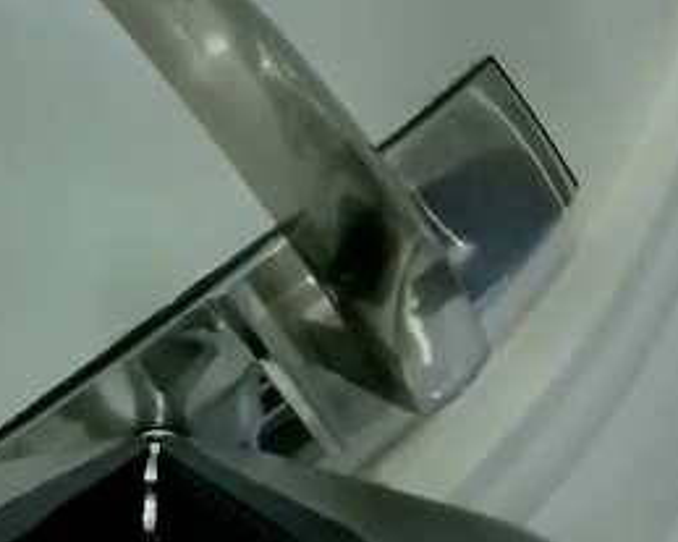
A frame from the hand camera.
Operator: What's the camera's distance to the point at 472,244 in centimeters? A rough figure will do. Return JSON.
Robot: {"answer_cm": 16}
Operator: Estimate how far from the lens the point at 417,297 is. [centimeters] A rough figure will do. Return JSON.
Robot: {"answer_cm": 7}
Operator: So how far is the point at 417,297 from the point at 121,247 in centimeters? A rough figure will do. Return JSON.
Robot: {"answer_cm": 9}
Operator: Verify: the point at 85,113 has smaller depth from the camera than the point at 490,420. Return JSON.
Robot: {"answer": true}
